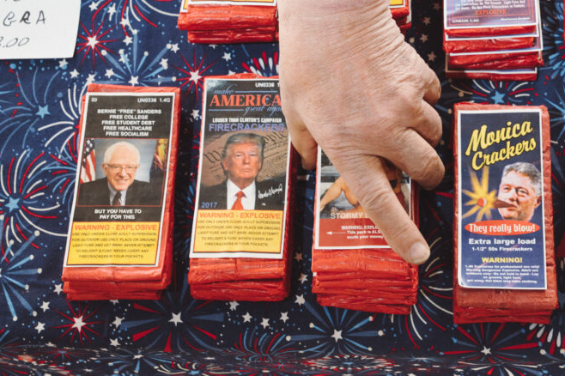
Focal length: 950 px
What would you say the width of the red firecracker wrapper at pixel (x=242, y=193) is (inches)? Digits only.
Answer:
2.3
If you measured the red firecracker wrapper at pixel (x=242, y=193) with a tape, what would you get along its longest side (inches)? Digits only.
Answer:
5.5
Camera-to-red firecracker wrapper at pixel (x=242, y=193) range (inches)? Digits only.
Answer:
23.2
